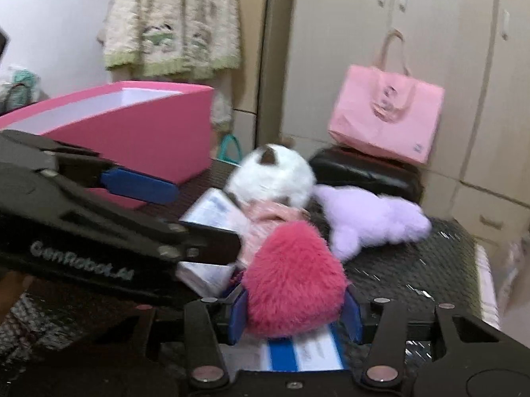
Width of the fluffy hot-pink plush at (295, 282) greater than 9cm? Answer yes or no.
no
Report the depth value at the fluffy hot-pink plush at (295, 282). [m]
about 0.12m
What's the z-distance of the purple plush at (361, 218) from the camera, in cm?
about 25cm
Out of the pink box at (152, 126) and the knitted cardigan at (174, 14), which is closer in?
the pink box
